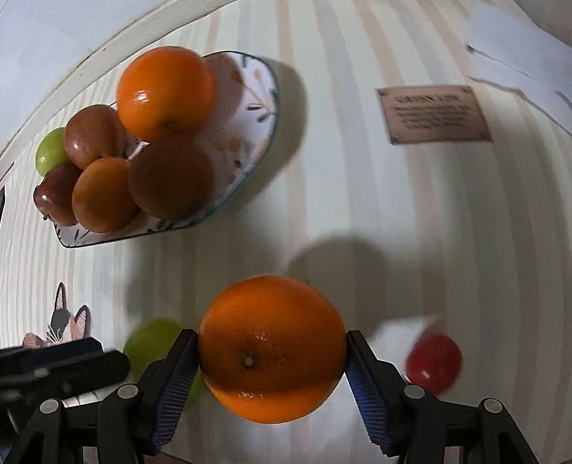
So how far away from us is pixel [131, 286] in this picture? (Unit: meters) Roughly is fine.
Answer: 0.21 meters
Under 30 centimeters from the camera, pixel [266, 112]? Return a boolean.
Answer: true
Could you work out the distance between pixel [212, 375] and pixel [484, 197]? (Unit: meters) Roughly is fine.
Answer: 0.17 meters
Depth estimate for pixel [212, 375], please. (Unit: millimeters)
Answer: 99 millimeters
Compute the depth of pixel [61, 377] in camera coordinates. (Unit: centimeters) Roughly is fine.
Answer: 8 centimeters
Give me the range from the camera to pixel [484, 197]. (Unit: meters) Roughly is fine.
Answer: 0.14 meters
